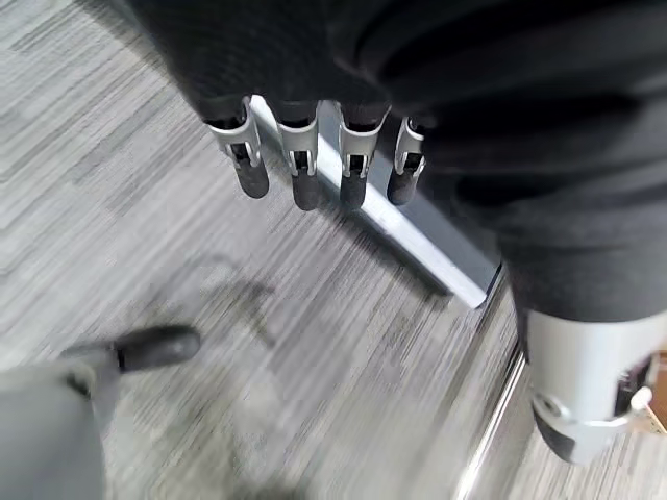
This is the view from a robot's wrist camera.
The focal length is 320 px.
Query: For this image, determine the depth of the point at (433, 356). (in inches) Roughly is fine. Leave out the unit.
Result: 26
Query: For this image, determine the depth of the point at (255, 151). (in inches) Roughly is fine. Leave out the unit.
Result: 6
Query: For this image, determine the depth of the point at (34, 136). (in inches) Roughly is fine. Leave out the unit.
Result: 18
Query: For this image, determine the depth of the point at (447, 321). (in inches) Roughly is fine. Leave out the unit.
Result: 27
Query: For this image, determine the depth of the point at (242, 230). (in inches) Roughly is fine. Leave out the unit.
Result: 22
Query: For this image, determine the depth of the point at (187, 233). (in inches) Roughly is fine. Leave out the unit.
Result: 20
